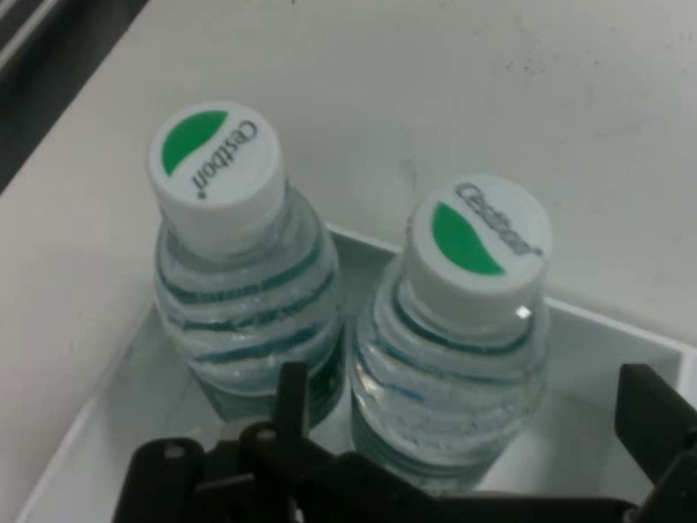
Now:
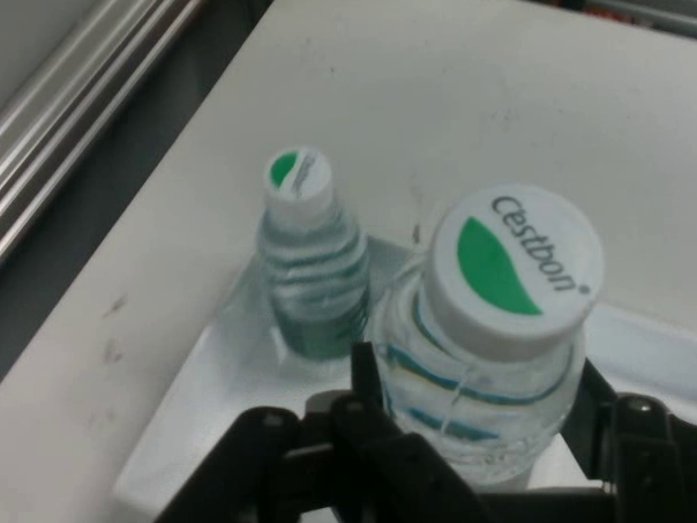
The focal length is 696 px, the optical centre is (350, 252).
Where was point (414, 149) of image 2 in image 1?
[403, 111]
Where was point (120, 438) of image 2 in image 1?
out of view
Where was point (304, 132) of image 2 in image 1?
[252, 88]
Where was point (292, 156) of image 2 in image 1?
[203, 116]
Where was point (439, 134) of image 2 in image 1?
[435, 91]
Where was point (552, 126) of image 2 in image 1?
[586, 79]
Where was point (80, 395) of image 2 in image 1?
out of view
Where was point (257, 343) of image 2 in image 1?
[184, 392]
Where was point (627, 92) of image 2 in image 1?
[682, 35]
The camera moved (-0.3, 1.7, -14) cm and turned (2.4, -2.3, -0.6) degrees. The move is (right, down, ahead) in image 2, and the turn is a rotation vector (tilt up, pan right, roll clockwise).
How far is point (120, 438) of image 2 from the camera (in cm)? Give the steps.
Match in image 1: out of view, so can't triangulate
Depth ≈ 44.0 cm
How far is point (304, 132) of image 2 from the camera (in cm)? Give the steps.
Match in image 1: (252, 88)
Lens distortion: small
With the camera's turn undone = (252, 88) rotated by (-2.4, 2.3, 0.6) degrees = (283, 118)
Shift in x = 283 − 304 = -21 px
Pixels from centre = 283 − 350 = -67 px
Depth = (focal length × move right − pixels from centre × move ahead) ÷ shift = (696 × (-0.3) − (-67) × (-14)) ÷ (-21) = (-208.8 − 938) ÷ (-21) = -1146.8 ÷ (-21) = 54.6 cm
